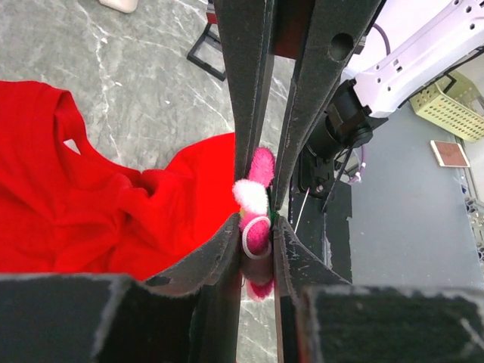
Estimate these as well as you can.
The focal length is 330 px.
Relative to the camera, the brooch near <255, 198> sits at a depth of 13 centimeters.
